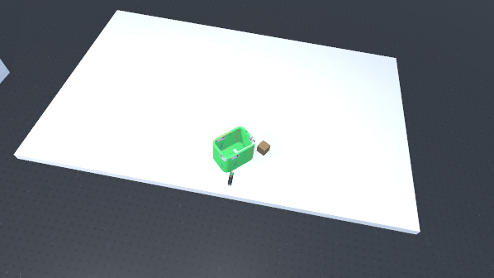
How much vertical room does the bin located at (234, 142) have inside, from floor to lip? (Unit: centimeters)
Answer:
8.5 cm
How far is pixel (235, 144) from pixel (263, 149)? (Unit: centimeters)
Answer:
11.2 cm
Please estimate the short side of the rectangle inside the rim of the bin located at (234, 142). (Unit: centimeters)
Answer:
8.1 cm
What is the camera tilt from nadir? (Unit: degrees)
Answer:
36 degrees
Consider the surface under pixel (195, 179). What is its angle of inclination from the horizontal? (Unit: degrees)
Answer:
0 degrees
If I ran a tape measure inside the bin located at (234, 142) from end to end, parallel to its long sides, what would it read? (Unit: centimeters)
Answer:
11.8 cm
